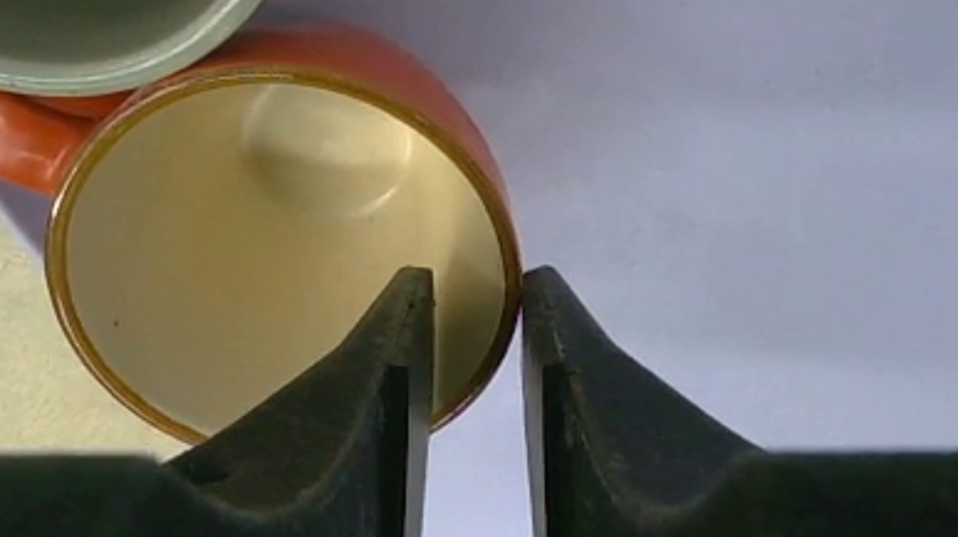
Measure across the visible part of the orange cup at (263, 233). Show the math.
True size ≈ 6.1 cm
Edge pixels: (48, 247), (510, 218)
Size in the image = √((510 − 48)² + (247 − 218)²) = 463 px
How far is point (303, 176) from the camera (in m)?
0.17
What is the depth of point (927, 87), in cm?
18.0
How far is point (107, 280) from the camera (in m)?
0.14
